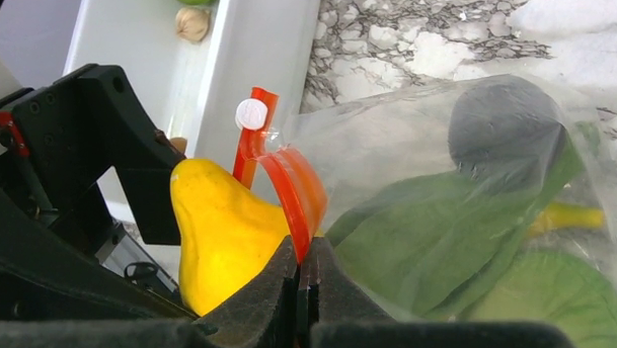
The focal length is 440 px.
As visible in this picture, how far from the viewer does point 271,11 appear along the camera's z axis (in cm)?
42.3

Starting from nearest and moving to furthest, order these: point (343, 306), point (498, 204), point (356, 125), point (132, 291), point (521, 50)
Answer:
point (343, 306), point (132, 291), point (498, 204), point (521, 50), point (356, 125)

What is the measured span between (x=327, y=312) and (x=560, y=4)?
364 millimetres

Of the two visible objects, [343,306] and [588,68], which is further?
[588,68]

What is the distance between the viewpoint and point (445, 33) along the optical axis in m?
0.401

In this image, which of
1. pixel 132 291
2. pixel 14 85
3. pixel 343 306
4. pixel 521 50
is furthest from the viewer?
pixel 521 50

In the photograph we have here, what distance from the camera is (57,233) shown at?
19.4 cm

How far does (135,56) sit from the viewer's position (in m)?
0.621

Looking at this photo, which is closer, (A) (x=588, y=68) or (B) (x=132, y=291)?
(B) (x=132, y=291)

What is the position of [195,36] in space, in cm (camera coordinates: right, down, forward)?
(-15.9, -19.2, 62.9)

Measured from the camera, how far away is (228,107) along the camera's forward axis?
1.260 feet

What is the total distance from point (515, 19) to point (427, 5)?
0.293 feet

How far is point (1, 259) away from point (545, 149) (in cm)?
29.9

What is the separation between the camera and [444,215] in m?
0.277

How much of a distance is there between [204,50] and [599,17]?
49.1 cm

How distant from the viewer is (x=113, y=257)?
67.9 cm

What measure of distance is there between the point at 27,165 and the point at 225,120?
0.680ft

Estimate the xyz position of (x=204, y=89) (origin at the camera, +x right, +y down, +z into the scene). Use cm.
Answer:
(-8.4, -6.9, 36.3)

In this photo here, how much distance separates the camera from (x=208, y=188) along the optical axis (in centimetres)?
19.0

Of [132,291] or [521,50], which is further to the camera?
[521,50]

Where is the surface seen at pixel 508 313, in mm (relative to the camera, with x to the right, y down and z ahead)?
(118, 82, 250)

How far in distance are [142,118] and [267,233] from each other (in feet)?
0.312

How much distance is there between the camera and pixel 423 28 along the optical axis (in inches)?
16.44
